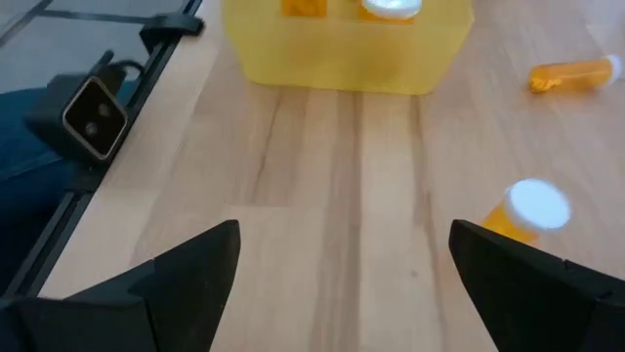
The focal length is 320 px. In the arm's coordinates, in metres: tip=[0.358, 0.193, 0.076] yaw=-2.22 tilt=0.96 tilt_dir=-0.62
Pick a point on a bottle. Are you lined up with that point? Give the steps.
Bottle: at (589, 74)
Spot straight below the gripper: (337, 295)
Gap right in the picture ≈ 0.218 m
Gap up in the picture ≈ 0.176 m
Picture right, in the arm's axes = (cos(yaw), sin(yaw)) = (cos(-2.22), sin(-2.22)) = (-0.605, -0.797)
Picture up, in the arm's axes = (-sin(yaw), cos(yaw)) = (0.797, -0.605)
Move = gap right × picture right + gap up × picture up = 0.218 × (-0.605, -0.797) + 0.176 × (0.797, -0.605) = (0.008, -0.280) m
Goal = tip + move = (0.358, 0.193) + (0.008, -0.280) = (0.366, -0.087) m
Length of the move = √(0.008² + (-0.280)²) = 0.280 m
Lined up (within 0.02 m)? 0.280 ≥ 0.02, so no
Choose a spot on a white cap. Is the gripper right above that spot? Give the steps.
White cap: at (537, 203)
Spot straight below the gripper: (337, 295)
Gap right in the picture ≈ 0.091 m
Gap up in the picture ≈ 0.027 m
Picture right, in the arm's axes = (cos(yaw), sin(yaw)) = (cos(-2.22), sin(-2.22)) = (-0.605, -0.797)
Picture up, in the arm's axes = (-sin(yaw), cos(yaw)) = (0.797, -0.605)
Move = gap right × picture right + gap up × picture up = 0.091 × (-0.605, -0.797) + 0.027 × (0.797, -0.605) = (-0.034, -0.089) m
Goal = tip + move = (0.358, 0.193) + (-0.034, -0.089) = (0.324, 0.104) m
Length of the move = √((-0.034)² + (-0.089)²) = 0.095 m
Lined up (within 0.02 m)? 0.095 ≥ 0.02, so no
